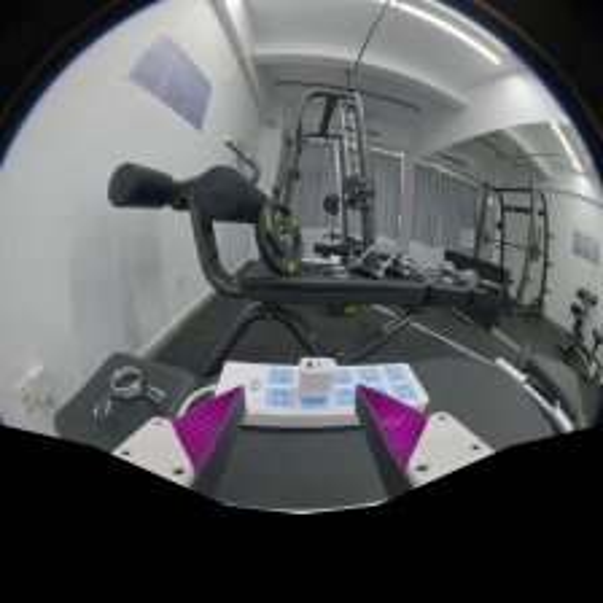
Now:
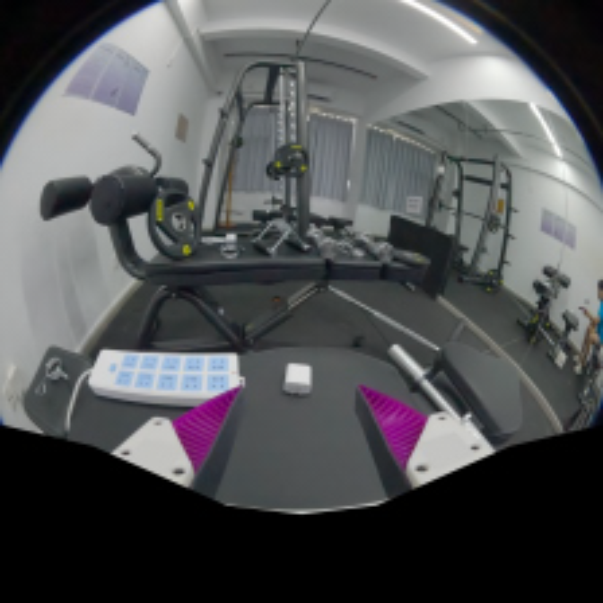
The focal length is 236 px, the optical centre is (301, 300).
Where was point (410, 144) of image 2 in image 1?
[454, 177]
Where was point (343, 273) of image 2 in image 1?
[438, 298]
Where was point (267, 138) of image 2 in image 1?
[322, 172]
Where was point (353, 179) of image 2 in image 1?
[404, 214]
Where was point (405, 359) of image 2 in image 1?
[508, 368]
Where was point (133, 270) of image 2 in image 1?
[219, 284]
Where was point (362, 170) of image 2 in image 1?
[412, 206]
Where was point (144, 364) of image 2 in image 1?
[303, 377]
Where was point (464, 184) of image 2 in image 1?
[505, 215]
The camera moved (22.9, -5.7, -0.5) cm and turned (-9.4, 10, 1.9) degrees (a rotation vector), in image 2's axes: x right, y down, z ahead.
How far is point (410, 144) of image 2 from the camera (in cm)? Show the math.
Match in image 1: (454, 177)
Lens distortion: too large to triangulate
Depth by eye ≈ 384.0 cm
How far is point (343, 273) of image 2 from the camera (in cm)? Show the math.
Match in image 1: (438, 298)
Lens distortion: too large to triangulate
Depth by eye ≈ 86.6 cm
